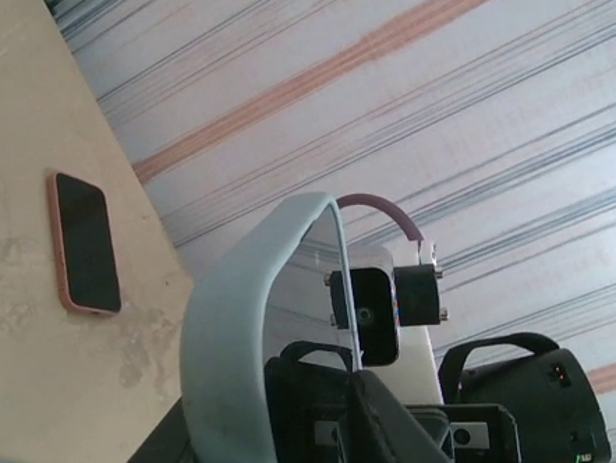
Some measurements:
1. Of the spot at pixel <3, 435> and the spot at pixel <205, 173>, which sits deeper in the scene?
The spot at pixel <205, 173>.
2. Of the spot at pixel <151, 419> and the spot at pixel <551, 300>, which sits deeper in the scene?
The spot at pixel <551, 300>.
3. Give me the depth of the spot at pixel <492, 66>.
Approximately 666 mm.
